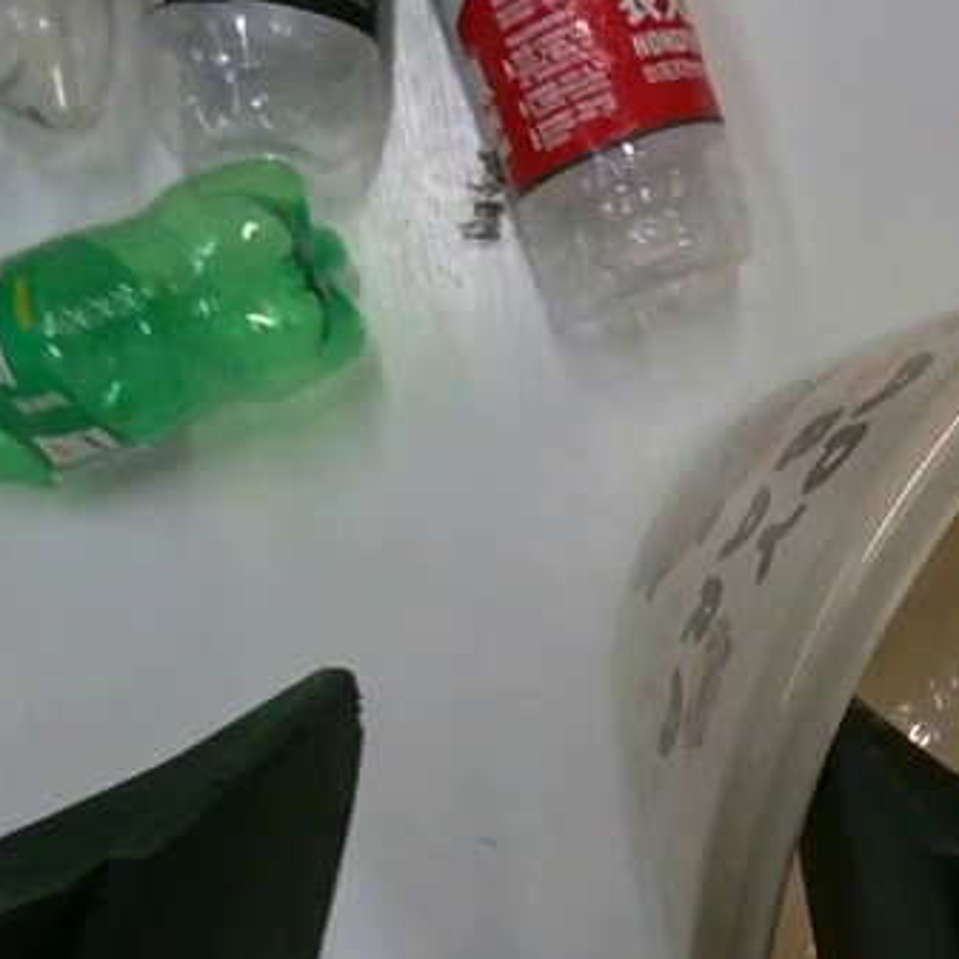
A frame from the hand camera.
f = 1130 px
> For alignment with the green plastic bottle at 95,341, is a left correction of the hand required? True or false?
True.
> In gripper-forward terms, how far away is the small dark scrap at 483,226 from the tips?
220 millimeters in the pointing direction.
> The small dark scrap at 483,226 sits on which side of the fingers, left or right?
The small dark scrap at 483,226? left.
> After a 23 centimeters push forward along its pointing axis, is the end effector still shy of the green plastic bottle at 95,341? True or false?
False.
